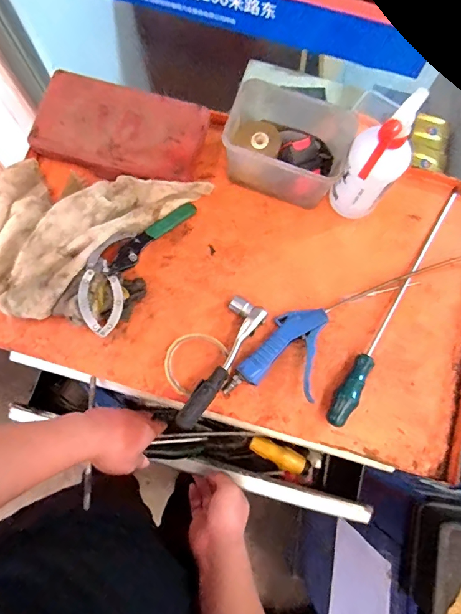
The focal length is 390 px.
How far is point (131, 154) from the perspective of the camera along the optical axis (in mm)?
552

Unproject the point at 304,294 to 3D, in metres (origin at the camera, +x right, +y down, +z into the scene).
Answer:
(0.106, -0.017, 0.560)

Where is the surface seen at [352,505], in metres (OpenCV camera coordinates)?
(0.201, 0.325, 0.637)

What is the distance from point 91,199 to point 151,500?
4.088 ft

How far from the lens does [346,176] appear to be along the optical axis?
1.652 ft

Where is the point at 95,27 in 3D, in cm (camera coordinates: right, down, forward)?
(-44.2, -91.2, 127.0)

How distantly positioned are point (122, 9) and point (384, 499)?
62.33 inches

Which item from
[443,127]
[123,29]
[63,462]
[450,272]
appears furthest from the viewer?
[123,29]

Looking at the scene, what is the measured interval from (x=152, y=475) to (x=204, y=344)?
112.9cm

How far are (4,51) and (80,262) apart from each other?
17.98 inches

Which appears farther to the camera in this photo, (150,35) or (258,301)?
(150,35)

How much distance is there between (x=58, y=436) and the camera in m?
0.441

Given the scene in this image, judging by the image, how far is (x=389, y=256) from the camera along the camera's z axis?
0.574m

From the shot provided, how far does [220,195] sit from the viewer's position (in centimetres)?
59.1

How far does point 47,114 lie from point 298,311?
456 millimetres

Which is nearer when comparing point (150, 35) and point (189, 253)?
point (189, 253)

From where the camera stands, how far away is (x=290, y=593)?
1325mm

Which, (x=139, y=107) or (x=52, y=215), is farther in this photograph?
(x=139, y=107)

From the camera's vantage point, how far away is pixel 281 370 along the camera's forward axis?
0.547 meters

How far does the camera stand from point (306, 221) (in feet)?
1.924

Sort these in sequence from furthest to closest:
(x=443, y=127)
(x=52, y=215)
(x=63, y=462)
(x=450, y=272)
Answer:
(x=443, y=127) → (x=450, y=272) → (x=52, y=215) → (x=63, y=462)

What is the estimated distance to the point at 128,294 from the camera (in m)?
0.523

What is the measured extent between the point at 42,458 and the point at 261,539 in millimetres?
1212
